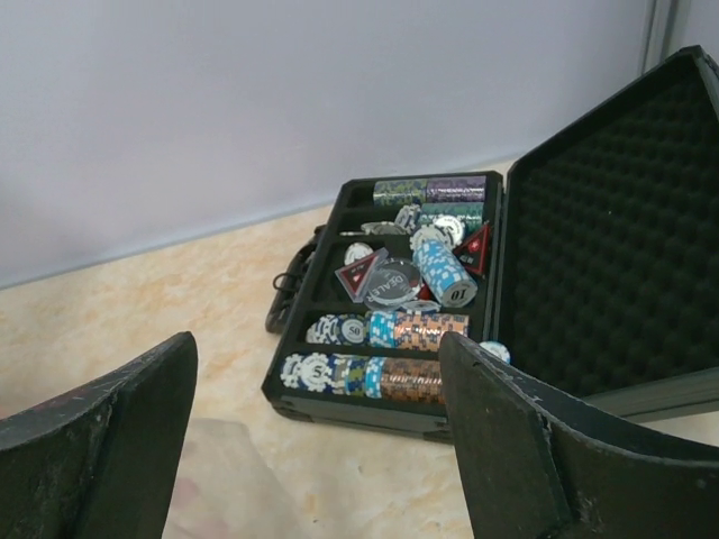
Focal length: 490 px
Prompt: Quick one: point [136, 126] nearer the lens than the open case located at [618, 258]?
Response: No.

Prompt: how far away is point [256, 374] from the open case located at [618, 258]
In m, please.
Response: 0.382 m.

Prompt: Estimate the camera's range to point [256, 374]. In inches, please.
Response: 21.7 in.

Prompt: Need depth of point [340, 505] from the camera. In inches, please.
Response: 17.0 in.

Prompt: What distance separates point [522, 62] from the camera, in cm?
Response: 63.1 cm.

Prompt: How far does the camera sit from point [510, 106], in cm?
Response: 67.3 cm.

